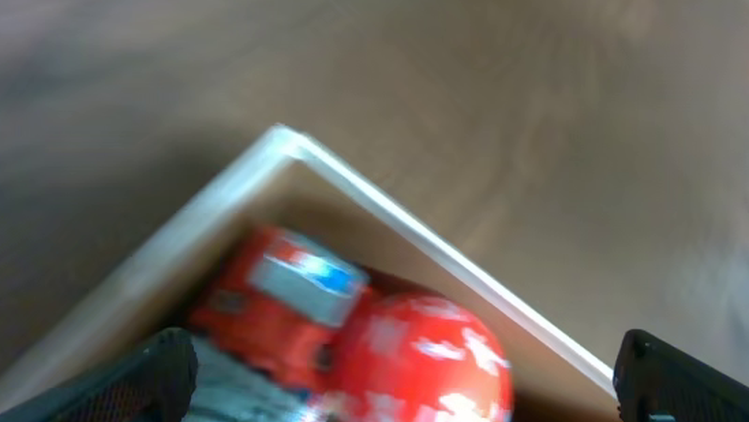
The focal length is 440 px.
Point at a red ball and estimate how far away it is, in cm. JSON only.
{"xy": [423, 385], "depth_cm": 14.5}
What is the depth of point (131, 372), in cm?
7.6
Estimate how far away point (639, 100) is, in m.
0.406
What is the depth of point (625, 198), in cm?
34.7
